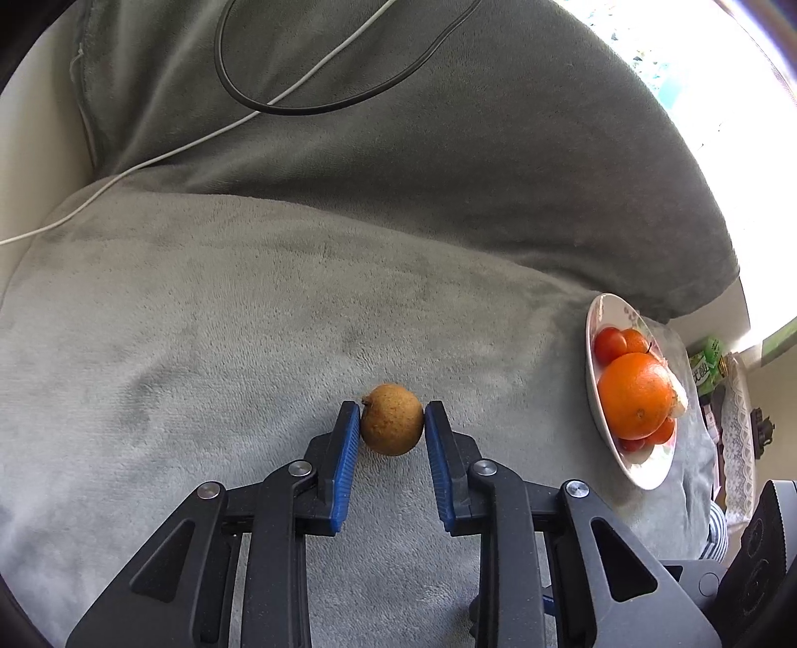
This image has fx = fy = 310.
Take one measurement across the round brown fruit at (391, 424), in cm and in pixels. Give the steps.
True size ≈ 2.9 cm
Opposite edges: (389, 455), (395, 384)
Size in the image = √((395 - 389)² + (455 - 384)²) = 71 px
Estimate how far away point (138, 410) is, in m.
0.098
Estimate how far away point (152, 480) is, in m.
0.089
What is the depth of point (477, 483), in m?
0.073
